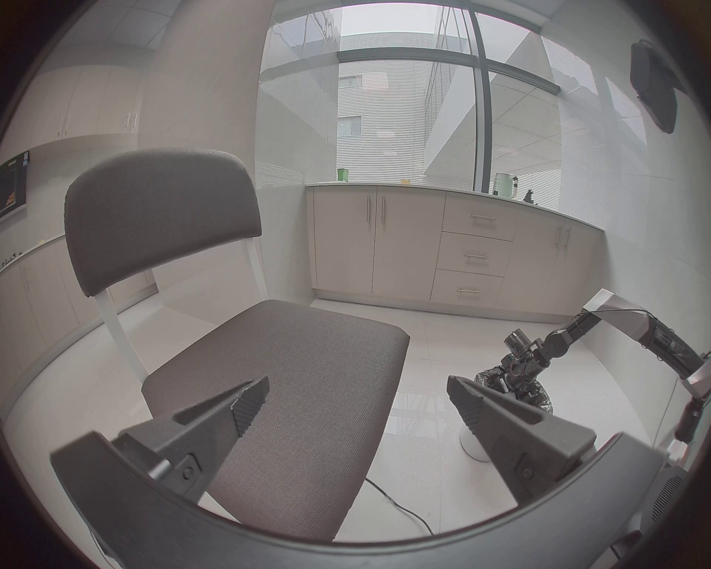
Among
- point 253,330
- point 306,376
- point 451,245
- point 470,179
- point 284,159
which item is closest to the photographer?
point 306,376

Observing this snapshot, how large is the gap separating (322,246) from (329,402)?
3.451 ft

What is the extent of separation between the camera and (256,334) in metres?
0.332

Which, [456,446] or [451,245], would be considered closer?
[456,446]

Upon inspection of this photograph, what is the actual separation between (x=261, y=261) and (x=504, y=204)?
127.1cm

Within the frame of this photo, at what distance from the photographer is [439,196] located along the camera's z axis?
0.920 m

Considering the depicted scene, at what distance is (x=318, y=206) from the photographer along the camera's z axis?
1078 mm

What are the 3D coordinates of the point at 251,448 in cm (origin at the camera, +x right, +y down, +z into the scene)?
(-11.0, 17.3, 14.9)

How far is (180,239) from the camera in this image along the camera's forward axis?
257 mm

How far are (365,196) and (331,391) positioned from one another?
100.3 centimetres

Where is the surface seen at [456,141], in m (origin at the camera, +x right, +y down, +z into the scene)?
(0.797, -1.132, 1.179)

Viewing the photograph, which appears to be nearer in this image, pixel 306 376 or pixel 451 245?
pixel 306 376

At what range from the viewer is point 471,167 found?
123.6cm

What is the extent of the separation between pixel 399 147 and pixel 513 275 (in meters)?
1.290

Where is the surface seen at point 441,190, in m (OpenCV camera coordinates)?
(0.461, -0.508, 0.912)

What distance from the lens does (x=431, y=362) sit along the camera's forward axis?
2.783ft

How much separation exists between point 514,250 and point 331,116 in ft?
5.113

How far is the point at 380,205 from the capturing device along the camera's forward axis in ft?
3.307

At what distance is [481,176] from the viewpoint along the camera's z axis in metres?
1.166

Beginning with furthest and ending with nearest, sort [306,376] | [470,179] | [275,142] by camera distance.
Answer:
[470,179], [275,142], [306,376]

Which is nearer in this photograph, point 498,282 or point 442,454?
point 442,454

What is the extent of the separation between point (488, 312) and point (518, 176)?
1.092m

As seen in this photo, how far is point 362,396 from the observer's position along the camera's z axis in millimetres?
224
